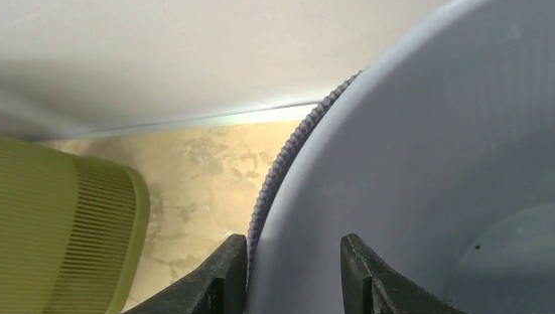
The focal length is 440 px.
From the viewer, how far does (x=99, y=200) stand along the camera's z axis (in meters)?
0.55

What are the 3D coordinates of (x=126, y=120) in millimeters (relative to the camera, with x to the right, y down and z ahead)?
(-219, -52, 650)

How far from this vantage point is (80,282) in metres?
0.52

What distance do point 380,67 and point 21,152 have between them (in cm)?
47.0

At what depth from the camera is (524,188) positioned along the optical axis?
196 millimetres

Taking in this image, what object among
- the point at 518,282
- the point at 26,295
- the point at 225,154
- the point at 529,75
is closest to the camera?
the point at 529,75

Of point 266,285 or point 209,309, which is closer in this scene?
point 209,309

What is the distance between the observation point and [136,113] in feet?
2.02

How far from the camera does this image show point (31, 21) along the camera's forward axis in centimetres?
42.1

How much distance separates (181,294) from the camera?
9.0 centimetres

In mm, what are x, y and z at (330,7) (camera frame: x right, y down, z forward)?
(43, -118, 353)

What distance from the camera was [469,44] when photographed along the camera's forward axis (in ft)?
0.47

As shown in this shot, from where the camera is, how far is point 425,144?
0.17m

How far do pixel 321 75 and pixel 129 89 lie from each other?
241 mm

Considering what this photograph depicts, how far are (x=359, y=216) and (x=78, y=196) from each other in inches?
17.60

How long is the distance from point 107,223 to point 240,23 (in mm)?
314

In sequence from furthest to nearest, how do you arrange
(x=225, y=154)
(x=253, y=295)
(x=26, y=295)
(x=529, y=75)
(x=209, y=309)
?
(x=225, y=154) > (x=26, y=295) > (x=529, y=75) > (x=253, y=295) > (x=209, y=309)

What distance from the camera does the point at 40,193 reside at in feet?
1.59

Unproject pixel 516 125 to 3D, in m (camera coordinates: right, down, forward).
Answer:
(0.098, -0.013, 0.174)

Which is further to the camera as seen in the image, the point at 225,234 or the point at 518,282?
the point at 225,234

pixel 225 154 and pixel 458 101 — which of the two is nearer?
pixel 458 101

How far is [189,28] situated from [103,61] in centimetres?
13.4

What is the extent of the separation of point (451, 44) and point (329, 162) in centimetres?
5.5
